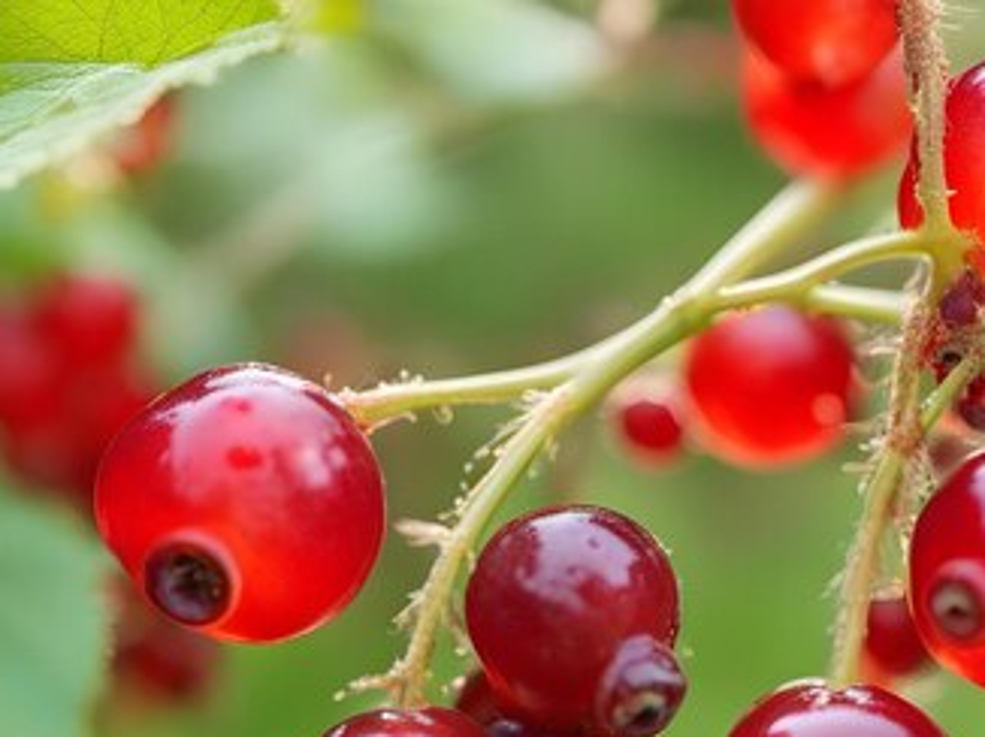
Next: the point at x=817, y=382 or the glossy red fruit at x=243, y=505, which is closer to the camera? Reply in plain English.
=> The glossy red fruit at x=243, y=505, it seems.
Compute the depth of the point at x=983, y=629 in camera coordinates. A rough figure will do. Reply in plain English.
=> About 12 centimetres.
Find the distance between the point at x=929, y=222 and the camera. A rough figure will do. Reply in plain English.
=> The camera is 13 centimetres from the point at x=929, y=222.
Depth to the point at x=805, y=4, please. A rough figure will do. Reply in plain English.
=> It's about 14 centimetres away.
